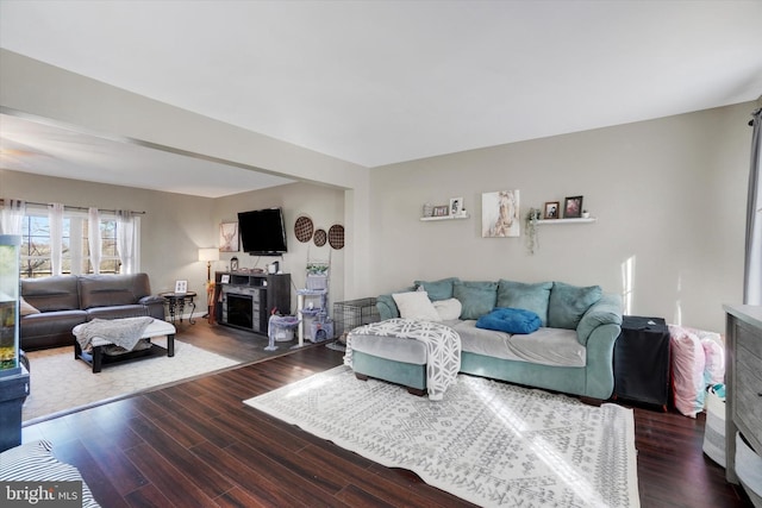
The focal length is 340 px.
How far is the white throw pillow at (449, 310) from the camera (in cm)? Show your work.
Opposite edges: (432, 304), (461, 304)
Real span ≈ 34.8 cm
Apparent span = 461 − 432 = 29 px
Distance = focal length × real span ÷ apparent span = 340 × 34.8 ÷ 29 = 408.0 cm
